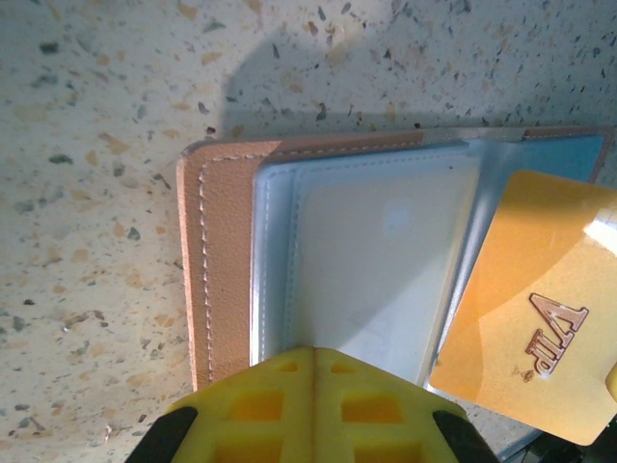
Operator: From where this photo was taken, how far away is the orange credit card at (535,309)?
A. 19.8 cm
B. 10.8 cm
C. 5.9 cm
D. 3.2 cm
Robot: B
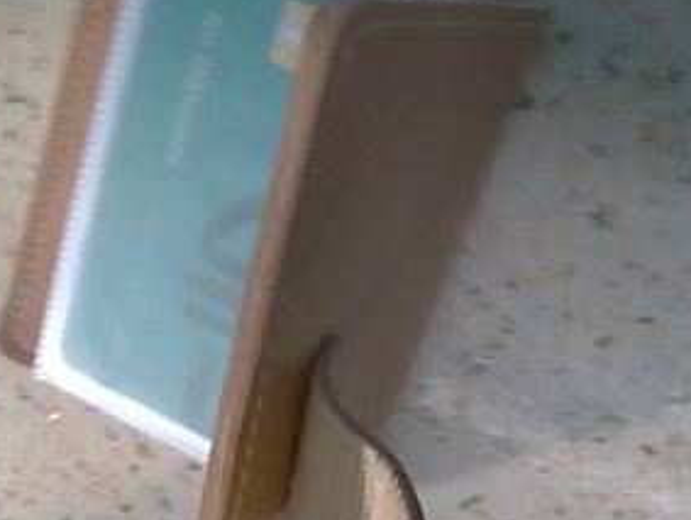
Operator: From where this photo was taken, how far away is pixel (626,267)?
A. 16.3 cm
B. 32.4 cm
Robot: A
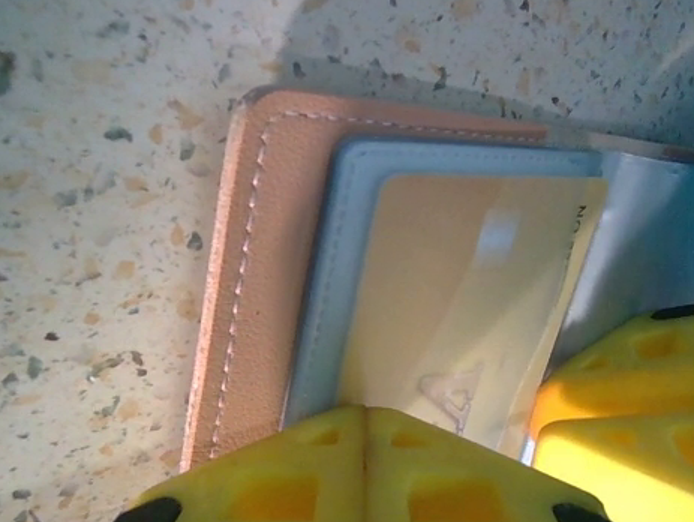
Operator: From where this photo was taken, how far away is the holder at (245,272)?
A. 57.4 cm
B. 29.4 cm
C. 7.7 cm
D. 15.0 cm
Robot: C
